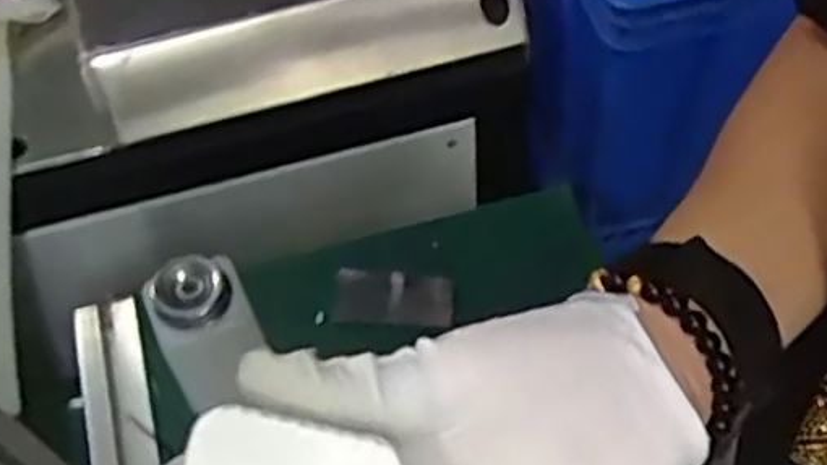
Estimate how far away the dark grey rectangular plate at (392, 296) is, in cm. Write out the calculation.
Edges: (334, 295), (454, 304)
Physical size ≈ 7.6 cm
Size in pixels = √((454 − 334)² + (304 − 295)²) = 120 px
Focal length ≈ 940 px
Distance from the camera = focal length × physical size / size in pixels = 940 × 7.6 / 120 = 59.5 cm
